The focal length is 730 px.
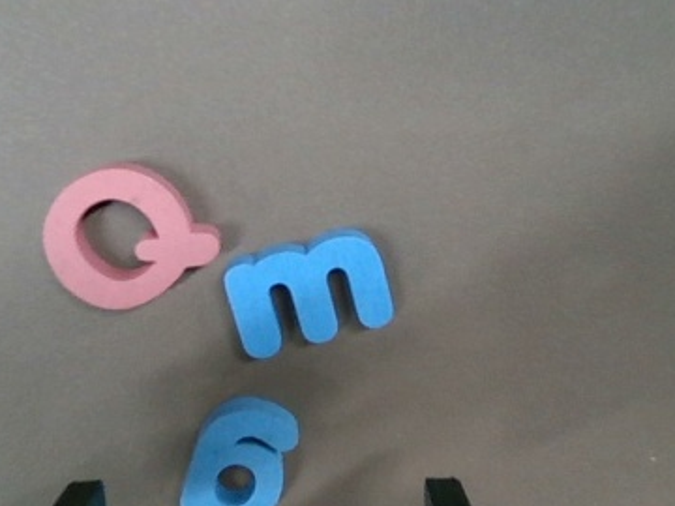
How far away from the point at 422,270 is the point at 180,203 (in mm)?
60

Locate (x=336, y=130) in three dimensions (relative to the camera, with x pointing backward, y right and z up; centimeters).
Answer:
(-16.8, 0.0, 2.8)

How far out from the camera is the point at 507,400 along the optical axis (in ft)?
0.623

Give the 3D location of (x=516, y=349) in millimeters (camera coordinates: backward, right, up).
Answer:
(-186, 45, -24)

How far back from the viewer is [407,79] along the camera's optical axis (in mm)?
166

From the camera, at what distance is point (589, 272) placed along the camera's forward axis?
0.183 m

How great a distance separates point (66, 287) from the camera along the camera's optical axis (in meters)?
0.171

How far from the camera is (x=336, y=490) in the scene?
0.630ft

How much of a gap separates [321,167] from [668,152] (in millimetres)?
84

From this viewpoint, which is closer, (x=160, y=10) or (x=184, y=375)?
(x=160, y=10)

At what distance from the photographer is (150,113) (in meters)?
0.163

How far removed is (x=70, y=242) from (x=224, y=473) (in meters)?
0.071

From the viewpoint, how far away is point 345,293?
17.7cm

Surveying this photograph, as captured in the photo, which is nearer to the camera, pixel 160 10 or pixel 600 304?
pixel 160 10

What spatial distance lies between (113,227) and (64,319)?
26 millimetres

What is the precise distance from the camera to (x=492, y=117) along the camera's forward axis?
170 millimetres

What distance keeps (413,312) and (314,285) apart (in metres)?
0.028

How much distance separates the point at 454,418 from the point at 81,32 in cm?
13.0

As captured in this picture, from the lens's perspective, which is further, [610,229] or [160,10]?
[610,229]

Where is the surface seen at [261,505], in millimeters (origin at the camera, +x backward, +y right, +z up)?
(-183, -19, -63)

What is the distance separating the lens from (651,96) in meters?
0.173
